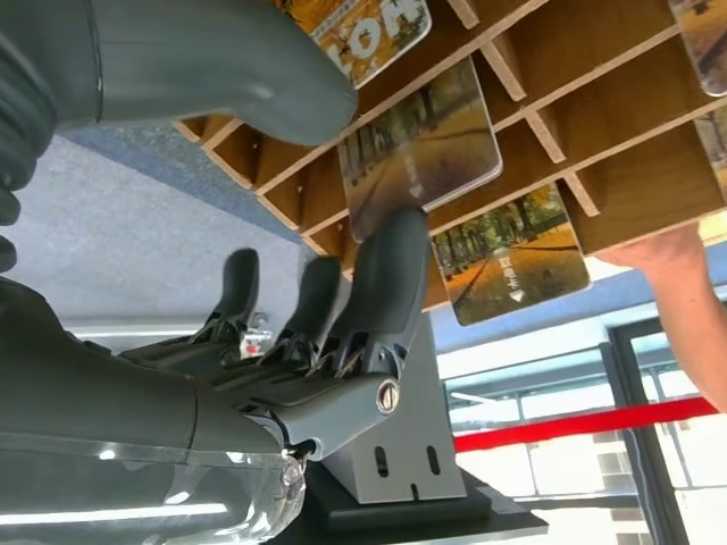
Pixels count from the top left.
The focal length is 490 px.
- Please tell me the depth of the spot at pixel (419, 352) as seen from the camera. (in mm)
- 915 mm
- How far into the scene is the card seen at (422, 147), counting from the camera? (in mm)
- 138 mm
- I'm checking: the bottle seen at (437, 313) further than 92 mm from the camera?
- I can't answer that: there isn't a bottle in the photo.
